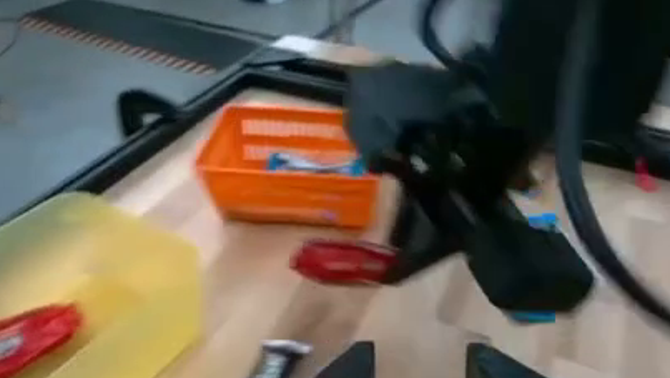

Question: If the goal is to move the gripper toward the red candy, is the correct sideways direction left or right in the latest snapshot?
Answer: Left.

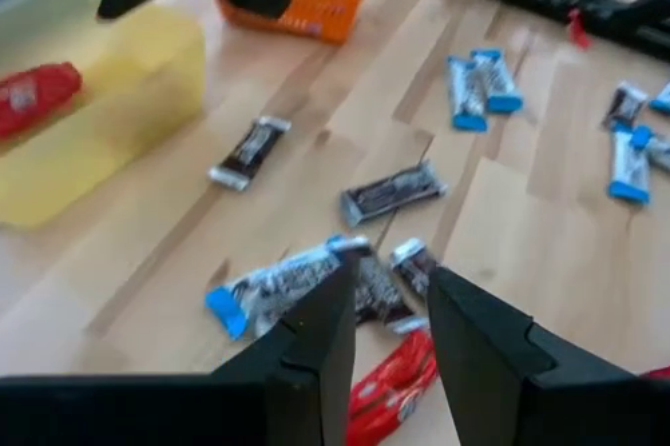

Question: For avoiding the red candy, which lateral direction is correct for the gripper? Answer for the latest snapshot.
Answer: Right.

